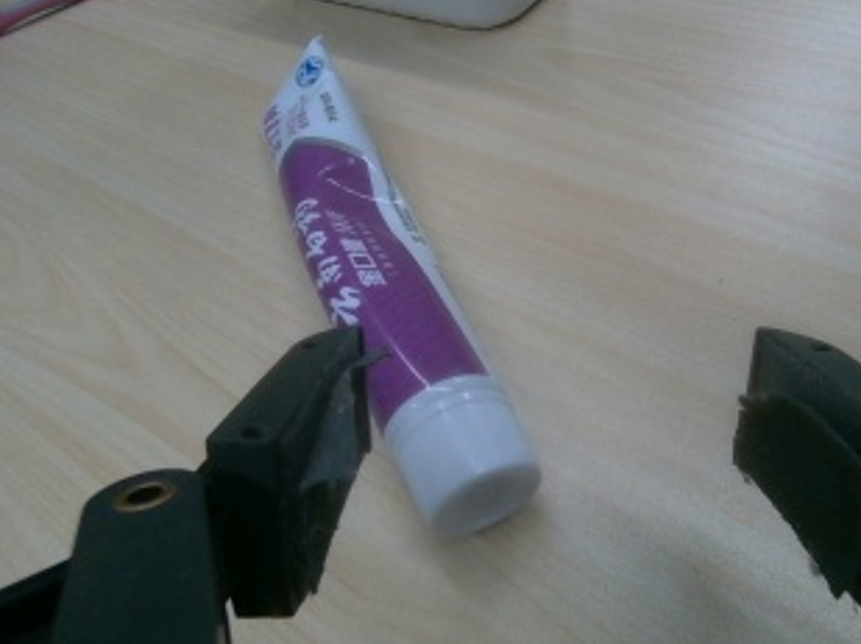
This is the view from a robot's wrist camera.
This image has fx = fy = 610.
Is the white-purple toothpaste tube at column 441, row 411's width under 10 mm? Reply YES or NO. NO.
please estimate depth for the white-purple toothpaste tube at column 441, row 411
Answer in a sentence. Measured from the camera, the white-purple toothpaste tube at column 441, row 411 is 12.6 cm away.
